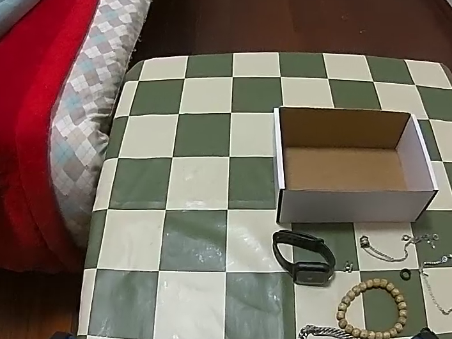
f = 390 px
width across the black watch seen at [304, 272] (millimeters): 67
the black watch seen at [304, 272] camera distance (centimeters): 39.5
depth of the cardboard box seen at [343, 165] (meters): 0.488
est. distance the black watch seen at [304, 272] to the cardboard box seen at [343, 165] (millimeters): 167
